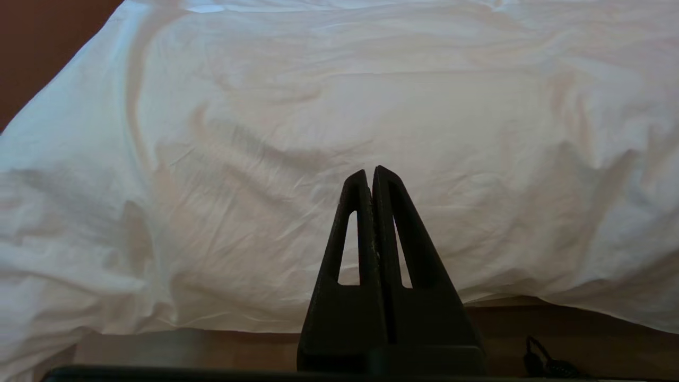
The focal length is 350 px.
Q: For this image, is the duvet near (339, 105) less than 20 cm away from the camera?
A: No.
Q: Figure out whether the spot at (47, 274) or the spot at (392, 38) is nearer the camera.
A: spot at (47, 274)
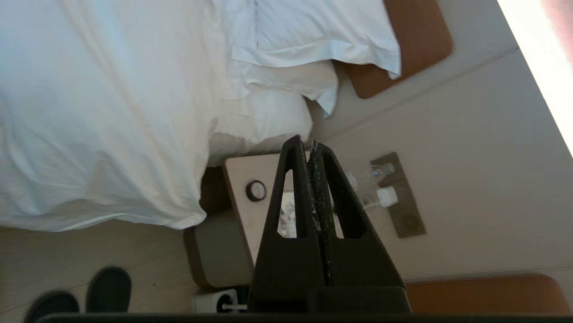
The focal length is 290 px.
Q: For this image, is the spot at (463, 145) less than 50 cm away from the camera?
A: No.
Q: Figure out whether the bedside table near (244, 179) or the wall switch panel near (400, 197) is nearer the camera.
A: bedside table
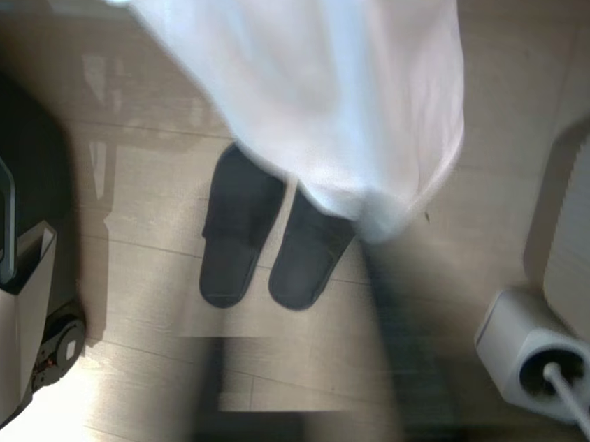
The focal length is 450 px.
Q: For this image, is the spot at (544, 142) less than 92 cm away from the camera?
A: Yes.
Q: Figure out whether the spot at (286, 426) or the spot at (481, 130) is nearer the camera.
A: spot at (481, 130)
